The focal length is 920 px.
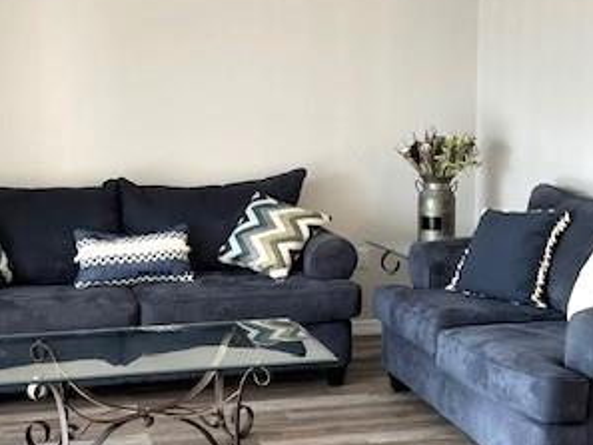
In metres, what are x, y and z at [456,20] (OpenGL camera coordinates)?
(0.93, 1.18, -5.42)

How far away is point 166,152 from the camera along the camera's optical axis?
506cm

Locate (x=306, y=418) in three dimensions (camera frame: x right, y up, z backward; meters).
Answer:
(0.04, -0.85, -4.03)

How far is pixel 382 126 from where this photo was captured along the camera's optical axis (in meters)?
5.38

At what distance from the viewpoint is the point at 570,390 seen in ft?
9.88

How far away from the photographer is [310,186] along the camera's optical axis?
17.4 ft

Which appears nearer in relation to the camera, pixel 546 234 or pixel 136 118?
pixel 546 234

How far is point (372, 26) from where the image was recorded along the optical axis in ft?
17.3

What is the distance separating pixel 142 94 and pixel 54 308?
145 cm

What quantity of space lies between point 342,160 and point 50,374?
257 cm

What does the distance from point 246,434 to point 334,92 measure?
7.28ft

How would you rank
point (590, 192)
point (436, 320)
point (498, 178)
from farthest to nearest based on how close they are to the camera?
point (498, 178), point (590, 192), point (436, 320)

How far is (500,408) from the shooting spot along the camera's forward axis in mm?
3254

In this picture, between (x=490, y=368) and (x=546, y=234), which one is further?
(x=546, y=234)

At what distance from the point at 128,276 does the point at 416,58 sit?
2158 mm

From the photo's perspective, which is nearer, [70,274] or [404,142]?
[70,274]

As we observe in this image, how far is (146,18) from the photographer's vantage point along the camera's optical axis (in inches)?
195

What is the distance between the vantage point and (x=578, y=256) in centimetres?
386

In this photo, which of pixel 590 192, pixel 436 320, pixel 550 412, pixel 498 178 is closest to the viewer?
pixel 550 412

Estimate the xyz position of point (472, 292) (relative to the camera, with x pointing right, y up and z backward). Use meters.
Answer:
(0.77, -0.31, -4.11)

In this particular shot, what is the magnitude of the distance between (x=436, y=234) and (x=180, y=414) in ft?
6.18

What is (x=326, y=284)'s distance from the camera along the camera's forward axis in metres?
4.44

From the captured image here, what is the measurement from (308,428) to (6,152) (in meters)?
2.22
